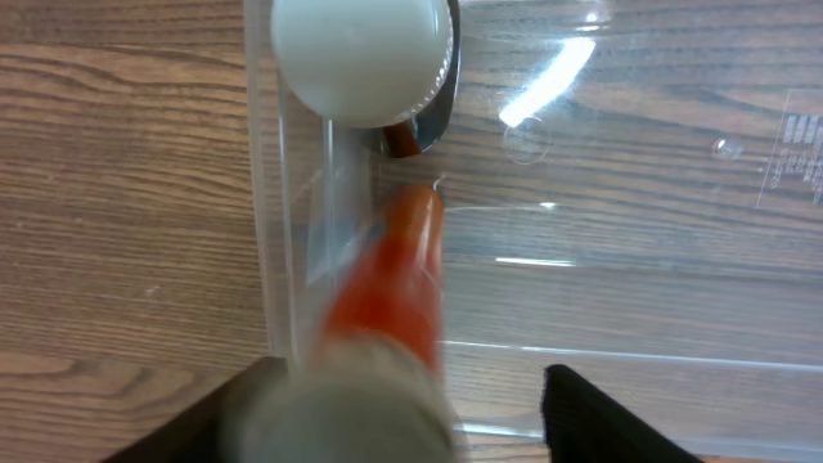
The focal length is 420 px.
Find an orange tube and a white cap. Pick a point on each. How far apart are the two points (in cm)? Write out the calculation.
Orange tube: pixel (387, 304), depth: about 8.5 cm
White cap: pixel (361, 49), depth: about 6.6 cm
Gap in the image plane: about 4.3 cm
Depth gap = 8.5 - 6.6 = 1.9 cm
Straight-line distance = sqrt(gap in the image plane^2 + depth gap^2) = sqrt(4.3^2 + 1.9^2) = 4.7 cm
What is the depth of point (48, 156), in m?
0.20
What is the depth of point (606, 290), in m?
0.20
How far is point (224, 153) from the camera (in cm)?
19.0
